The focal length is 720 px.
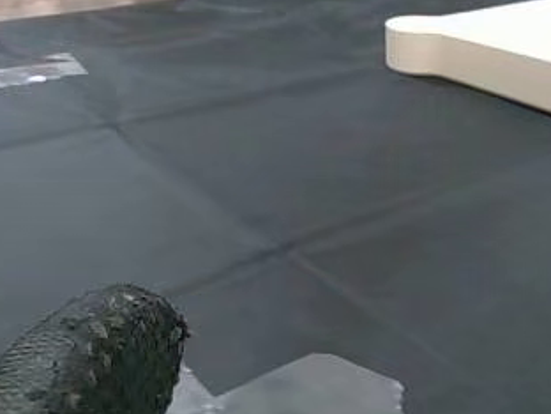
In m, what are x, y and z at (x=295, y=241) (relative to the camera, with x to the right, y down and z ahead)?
(0.010, 0.016, 0.329)

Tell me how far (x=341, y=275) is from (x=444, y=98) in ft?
0.795

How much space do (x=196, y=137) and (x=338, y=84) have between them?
0.427 ft

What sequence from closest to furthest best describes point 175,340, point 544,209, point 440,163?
point 175,340
point 544,209
point 440,163

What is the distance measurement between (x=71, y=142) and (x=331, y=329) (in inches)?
9.45

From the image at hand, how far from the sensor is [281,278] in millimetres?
300

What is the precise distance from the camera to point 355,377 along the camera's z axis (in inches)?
9.44

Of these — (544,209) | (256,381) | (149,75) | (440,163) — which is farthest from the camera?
(149,75)

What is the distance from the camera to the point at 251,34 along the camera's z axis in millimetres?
641

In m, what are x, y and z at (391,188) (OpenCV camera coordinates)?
(0.062, -0.010, 0.375)

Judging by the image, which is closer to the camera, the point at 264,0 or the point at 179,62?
the point at 179,62

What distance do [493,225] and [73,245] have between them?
0.639 ft

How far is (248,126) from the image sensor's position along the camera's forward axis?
18.09 inches

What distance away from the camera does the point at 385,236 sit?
1.078ft

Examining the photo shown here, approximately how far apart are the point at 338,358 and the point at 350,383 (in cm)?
1.5

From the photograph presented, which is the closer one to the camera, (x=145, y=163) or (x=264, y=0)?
(x=145, y=163)

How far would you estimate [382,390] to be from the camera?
0.233 m

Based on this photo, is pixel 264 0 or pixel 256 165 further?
pixel 264 0

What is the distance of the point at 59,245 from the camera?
336mm

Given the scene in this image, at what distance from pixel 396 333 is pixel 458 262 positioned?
0.060 m

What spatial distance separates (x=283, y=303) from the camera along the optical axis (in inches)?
11.16

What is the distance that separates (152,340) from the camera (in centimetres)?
9.3

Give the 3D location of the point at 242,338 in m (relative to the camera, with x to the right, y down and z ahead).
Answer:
(-0.011, 0.048, 0.265)
